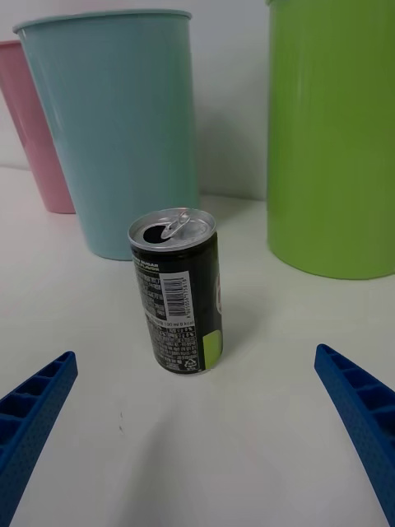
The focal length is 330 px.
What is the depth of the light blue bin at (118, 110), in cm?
29.8
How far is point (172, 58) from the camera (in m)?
0.280
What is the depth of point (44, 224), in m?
0.474
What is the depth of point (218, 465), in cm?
17.3
